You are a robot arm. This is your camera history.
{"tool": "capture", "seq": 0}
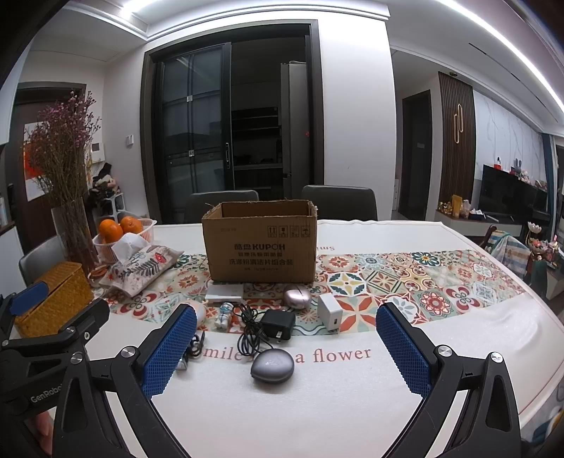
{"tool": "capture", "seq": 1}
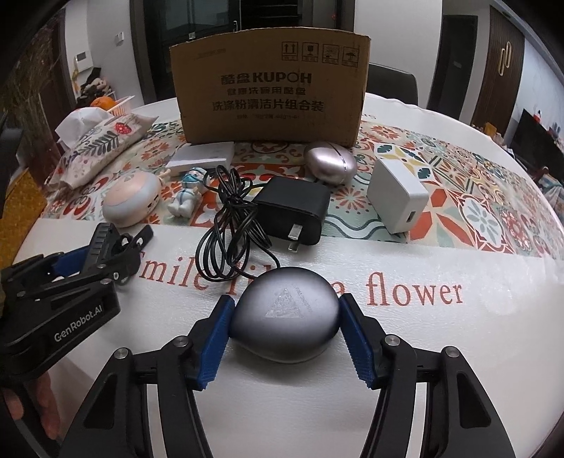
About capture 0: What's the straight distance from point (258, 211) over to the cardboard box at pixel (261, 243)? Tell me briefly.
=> Roughly 0.14 m in a straight line.
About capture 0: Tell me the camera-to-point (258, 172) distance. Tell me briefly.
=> It's 3.41 m away.
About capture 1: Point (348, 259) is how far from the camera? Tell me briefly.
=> 0.15 m from the camera.
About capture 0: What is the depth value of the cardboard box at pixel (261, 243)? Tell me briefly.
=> About 0.42 m.
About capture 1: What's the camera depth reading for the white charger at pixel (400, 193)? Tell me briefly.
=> Approximately 0.14 m.
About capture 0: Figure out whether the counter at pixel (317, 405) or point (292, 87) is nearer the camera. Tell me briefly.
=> The counter at pixel (317, 405) is nearer.
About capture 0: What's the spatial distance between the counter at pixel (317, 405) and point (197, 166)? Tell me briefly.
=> Roughly 1.85 m.
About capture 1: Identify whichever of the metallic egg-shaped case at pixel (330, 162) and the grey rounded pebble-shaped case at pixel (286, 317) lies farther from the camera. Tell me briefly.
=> The farther one is the metallic egg-shaped case.
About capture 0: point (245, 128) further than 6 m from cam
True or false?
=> false
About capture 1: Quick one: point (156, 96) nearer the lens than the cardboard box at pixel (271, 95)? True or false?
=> false
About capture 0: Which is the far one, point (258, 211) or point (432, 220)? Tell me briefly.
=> Point (432, 220) is deeper.
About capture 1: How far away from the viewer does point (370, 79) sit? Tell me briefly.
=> 0.59 m or so.
